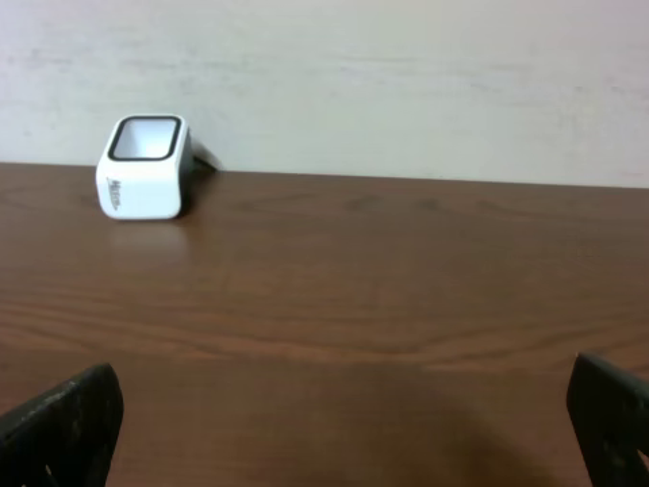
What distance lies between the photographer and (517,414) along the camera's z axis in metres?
0.278

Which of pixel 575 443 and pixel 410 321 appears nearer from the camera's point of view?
pixel 575 443

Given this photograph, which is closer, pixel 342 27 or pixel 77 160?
pixel 342 27

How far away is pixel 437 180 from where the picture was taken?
58.5 cm

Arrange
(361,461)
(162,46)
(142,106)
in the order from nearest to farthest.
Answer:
(361,461) → (162,46) → (142,106)

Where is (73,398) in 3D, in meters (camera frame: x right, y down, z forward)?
(-0.045, 0.028, 0.079)

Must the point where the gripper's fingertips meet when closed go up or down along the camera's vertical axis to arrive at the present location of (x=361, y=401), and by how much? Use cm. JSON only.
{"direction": "down", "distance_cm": 6.9}

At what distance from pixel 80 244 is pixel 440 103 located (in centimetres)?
43.5

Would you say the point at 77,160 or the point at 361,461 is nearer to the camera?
the point at 361,461

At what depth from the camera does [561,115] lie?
53.0cm

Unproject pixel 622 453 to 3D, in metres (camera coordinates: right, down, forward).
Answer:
(0.057, 0.040, 0.081)

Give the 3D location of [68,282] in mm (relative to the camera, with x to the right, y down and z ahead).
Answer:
(-228, 34, 396)

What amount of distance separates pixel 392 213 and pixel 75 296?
0.331m

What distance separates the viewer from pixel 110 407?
3.57 inches

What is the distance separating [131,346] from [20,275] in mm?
160

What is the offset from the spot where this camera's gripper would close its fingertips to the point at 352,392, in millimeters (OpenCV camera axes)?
(16, 65, 198)

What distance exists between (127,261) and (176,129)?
0.169m

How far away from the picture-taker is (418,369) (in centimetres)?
31.0

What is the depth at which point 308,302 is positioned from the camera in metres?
0.373

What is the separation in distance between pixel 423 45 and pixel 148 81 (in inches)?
13.43

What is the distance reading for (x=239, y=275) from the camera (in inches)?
15.95

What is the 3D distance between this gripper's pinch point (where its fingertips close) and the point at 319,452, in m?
0.185

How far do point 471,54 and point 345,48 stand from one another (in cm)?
14.7

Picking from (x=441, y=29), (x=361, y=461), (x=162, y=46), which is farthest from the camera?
(x=162, y=46)

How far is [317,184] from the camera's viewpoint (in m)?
0.574

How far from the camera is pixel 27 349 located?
32.6 centimetres

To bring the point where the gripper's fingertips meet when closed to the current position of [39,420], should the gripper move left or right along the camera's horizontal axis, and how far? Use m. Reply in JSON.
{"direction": "left", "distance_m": 0.049}
